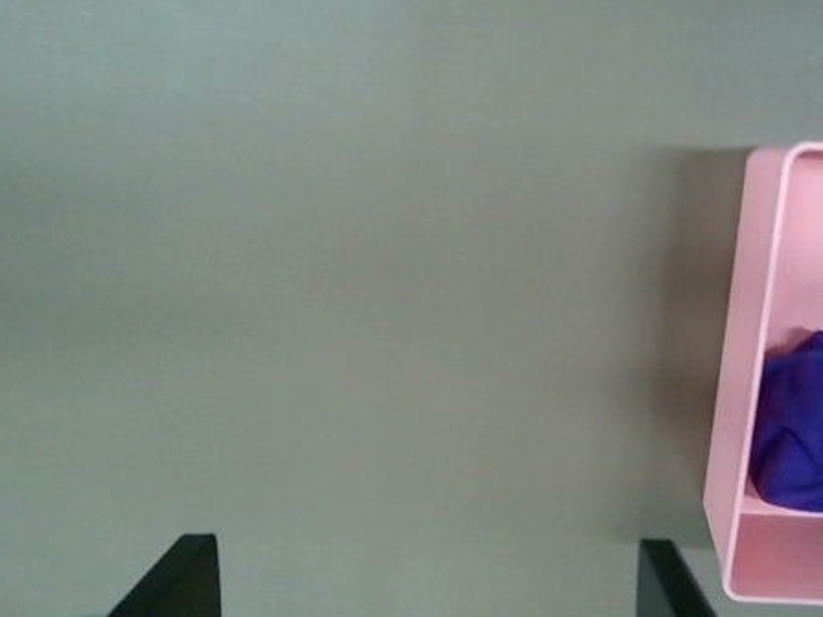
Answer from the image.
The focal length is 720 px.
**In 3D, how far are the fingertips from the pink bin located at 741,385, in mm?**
384

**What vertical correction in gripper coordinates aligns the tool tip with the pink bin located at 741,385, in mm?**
down 42

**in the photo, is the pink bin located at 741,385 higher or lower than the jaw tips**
higher

